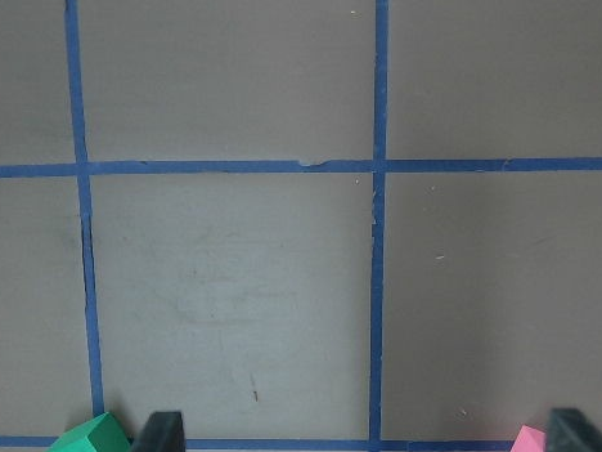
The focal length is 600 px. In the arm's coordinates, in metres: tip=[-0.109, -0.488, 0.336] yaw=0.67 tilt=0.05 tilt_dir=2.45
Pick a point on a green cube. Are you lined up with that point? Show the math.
Green cube: at (85, 448)
Going straight down, the gripper lands at: (348, 259)
Gap right in the picture ≈ -0.209 m
Gap up in the picture ≈ -0.143 m
Picture right, in the arm's axes = (cos(yaw), sin(yaw)) = (cos(0.67), sin(0.67)) = (0.784, 0.621)
Picture up, in the arm's axes = (-sin(yaw), cos(yaw)) = (-0.621, 0.784)
Move = gap right · picture right + gap up · picture up = -0.209 · (0.784, 0.621) + (-0.143) · (-0.621, 0.784) = (-0.075, -0.242) m
Goal = tip + move = (-0.109, -0.488) + (-0.075, -0.242) = (-0.184, -0.730) m
Distance to move = √((-0.075)² + (-0.242)²) = 0.253 m
Lined up (within 0.02 m)? 0.253 ≥ 0.02, so no
